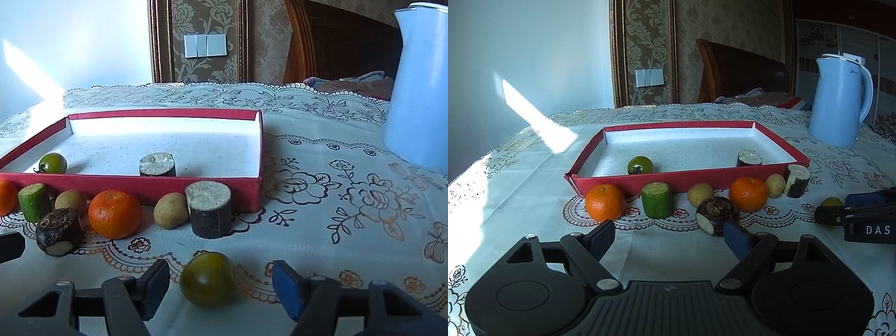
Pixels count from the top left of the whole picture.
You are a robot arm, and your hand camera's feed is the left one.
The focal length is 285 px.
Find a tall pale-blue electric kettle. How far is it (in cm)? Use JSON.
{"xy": [441, 104], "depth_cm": 27.2}
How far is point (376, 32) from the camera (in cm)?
133.8
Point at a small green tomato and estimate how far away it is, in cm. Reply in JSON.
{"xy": [54, 162], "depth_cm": 28.0}
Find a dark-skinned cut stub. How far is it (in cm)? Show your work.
Location: (157, 165)
Endpoints: (139, 164), (175, 164)
Apparent span = 175 - 139 = 36 px
Real span: about 3.3 cm
Depth = focal length * real span / apparent span = 285 * 3.3 / 36 = 26.1 cm
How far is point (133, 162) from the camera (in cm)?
32.6
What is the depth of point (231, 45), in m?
1.02
